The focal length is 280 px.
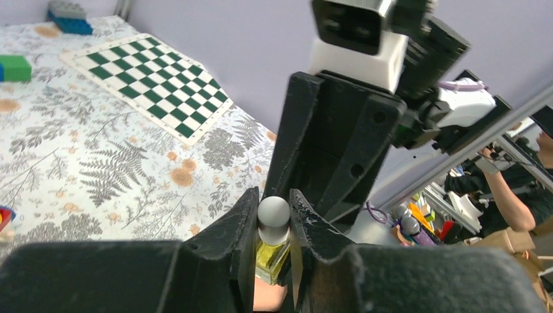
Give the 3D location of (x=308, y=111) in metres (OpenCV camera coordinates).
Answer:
(0.019, -0.030, 0.176)

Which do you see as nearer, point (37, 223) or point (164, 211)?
point (37, 223)

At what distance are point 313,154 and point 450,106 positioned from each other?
24.4 centimetres

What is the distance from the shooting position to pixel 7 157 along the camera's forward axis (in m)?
0.406

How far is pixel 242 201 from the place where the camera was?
0.118 meters

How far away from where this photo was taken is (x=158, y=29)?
85.6cm

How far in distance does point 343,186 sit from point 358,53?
0.083 metres

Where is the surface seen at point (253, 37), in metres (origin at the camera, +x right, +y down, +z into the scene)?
(-0.070, -0.347, 0.795)

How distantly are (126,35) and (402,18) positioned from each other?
2.758 feet

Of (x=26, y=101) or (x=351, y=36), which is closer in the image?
(x=351, y=36)

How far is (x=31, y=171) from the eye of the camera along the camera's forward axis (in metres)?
0.411

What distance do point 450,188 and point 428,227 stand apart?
0.639 m

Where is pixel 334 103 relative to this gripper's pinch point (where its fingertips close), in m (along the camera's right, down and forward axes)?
(0.039, -0.055, 0.033)

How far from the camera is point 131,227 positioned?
441 millimetres

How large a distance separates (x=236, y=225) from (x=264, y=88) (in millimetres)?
805

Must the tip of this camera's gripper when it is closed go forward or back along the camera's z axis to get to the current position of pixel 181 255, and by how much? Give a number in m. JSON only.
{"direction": "back", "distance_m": 0.114}

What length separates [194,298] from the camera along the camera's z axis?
41mm

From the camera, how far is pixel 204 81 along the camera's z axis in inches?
33.45

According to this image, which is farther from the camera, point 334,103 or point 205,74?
point 205,74

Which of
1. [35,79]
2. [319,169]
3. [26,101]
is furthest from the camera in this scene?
[35,79]

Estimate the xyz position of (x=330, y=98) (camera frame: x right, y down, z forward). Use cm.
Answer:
(3.4, -3.9, 18.2)

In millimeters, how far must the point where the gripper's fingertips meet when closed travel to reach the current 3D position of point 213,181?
476

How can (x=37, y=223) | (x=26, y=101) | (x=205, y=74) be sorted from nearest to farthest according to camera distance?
(x=37, y=223) < (x=26, y=101) < (x=205, y=74)

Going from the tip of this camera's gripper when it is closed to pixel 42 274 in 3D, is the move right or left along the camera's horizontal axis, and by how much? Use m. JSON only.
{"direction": "left", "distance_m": 0.025}

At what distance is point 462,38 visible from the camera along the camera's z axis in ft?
0.679

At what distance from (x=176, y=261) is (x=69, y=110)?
0.620m

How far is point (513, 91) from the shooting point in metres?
0.685
